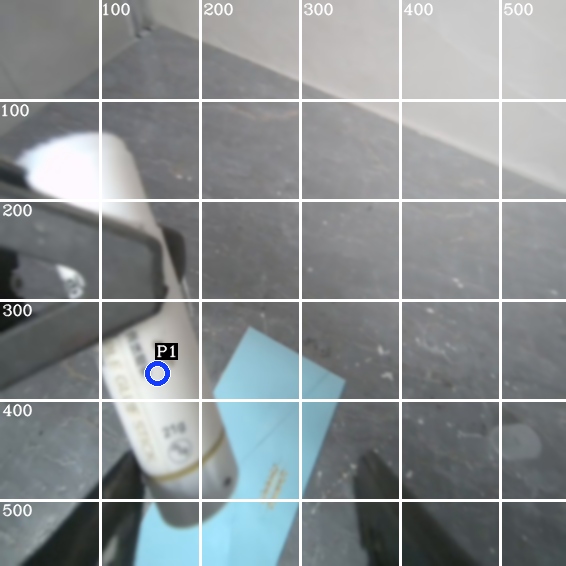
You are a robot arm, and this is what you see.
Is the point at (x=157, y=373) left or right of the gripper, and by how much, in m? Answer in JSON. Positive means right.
{"right_m": -0.02}

